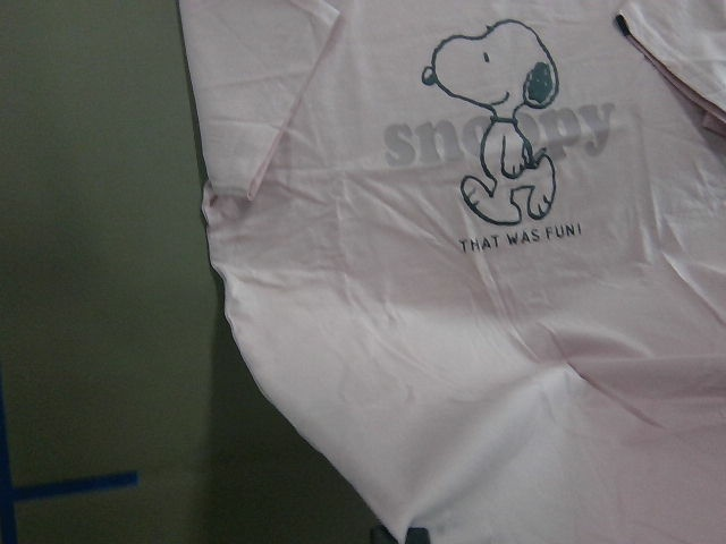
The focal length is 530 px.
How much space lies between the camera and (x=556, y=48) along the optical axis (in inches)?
18.33

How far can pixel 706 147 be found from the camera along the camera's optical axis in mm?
492

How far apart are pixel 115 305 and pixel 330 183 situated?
188 millimetres

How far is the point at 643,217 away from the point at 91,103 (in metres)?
0.472

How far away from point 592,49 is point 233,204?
34.7 centimetres

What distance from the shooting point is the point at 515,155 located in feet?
1.483

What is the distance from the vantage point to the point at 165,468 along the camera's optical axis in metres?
0.400

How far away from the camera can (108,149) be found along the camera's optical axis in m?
0.393

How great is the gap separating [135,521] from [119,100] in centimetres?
31.6

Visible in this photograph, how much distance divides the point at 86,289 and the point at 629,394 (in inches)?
17.23

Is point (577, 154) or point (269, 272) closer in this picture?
point (269, 272)

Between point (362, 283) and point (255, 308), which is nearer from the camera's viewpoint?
point (255, 308)

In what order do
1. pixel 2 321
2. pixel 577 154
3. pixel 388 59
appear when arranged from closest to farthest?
pixel 2 321, pixel 388 59, pixel 577 154

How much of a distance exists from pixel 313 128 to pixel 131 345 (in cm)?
21.7

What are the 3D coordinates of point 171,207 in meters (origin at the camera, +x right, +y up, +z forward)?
(-0.146, 0.051, 0.401)

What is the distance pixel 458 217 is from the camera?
0.444 metres

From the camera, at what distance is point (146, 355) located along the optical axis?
399mm

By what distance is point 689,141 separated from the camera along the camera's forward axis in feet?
1.604

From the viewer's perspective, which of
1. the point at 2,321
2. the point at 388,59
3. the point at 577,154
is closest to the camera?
the point at 2,321

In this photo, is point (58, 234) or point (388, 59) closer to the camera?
point (58, 234)

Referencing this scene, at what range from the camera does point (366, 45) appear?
428 mm

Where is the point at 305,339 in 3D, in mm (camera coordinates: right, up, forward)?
(-41, -46, 375)

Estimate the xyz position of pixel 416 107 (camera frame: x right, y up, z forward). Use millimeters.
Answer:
(44, 139, 435)
